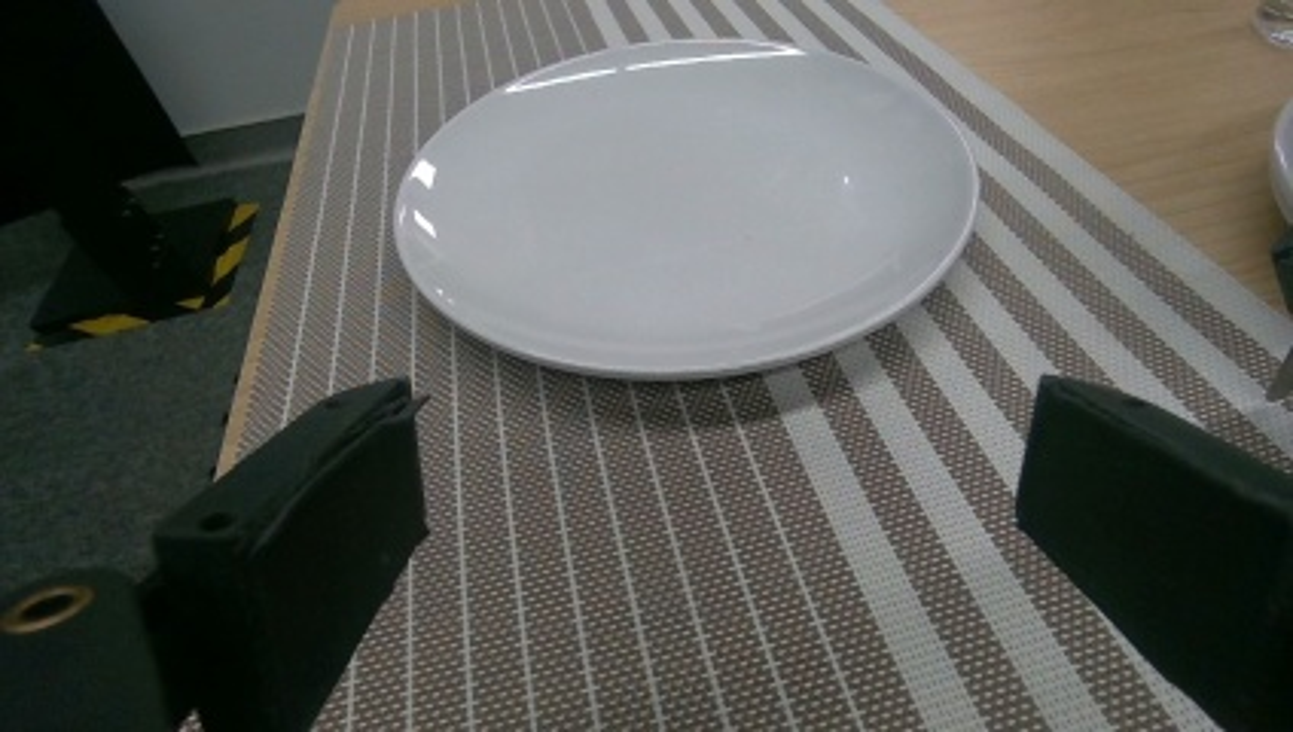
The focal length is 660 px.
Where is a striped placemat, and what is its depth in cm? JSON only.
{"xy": [687, 581], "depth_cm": 15.3}
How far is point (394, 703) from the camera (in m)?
0.141
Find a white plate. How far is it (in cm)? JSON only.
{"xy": [687, 196], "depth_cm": 24.4}
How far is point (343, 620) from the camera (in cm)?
7.3
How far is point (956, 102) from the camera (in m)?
0.282
